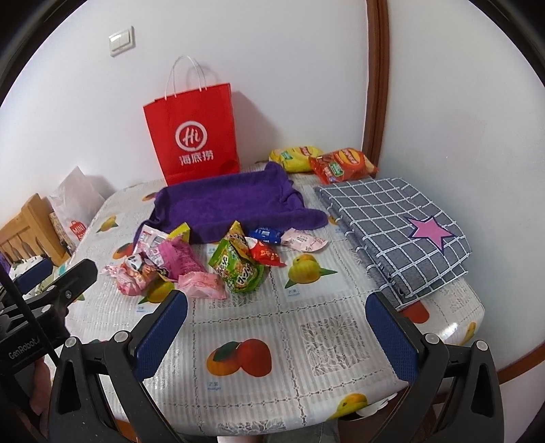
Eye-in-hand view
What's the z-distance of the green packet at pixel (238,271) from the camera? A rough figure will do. Depth: 29 cm.
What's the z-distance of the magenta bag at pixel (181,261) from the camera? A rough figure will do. Depth: 31 cm.
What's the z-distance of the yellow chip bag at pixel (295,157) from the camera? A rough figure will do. Depth: 58 cm.
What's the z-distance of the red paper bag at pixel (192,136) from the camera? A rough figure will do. Depth: 47 cm.
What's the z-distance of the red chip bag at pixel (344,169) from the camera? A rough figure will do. Depth: 53 cm.
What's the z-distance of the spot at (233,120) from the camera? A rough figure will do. Depth: 48 cm.
